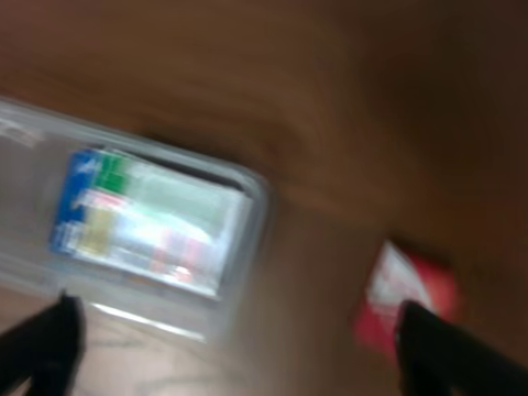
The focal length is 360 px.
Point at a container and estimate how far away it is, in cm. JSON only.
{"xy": [50, 205], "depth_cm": 37.1}
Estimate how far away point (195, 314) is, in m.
0.363
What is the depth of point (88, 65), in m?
0.369
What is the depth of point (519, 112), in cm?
34.7
